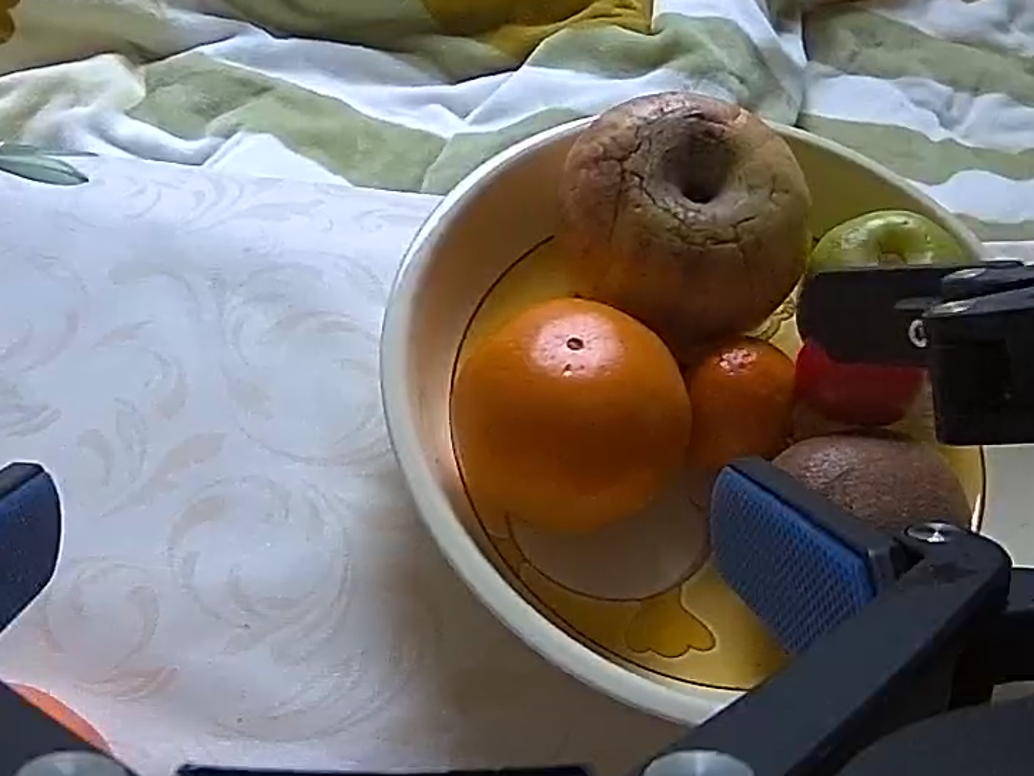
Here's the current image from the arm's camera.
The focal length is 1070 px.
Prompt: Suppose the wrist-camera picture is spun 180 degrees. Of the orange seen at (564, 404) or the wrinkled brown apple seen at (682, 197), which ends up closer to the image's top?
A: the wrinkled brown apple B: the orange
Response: B: the orange

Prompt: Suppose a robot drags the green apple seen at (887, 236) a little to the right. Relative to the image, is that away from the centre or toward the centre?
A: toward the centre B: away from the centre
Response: B: away from the centre

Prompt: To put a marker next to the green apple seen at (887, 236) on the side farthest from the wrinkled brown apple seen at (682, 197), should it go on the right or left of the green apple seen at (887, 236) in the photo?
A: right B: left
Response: A: right

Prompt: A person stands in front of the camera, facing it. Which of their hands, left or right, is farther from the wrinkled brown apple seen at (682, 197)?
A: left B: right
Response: B: right

